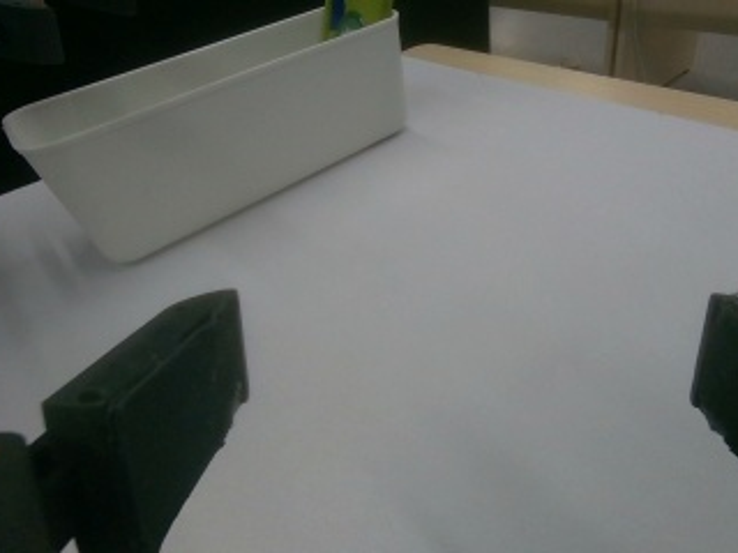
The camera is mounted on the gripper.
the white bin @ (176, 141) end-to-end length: 256 mm.
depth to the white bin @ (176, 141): 322 mm.
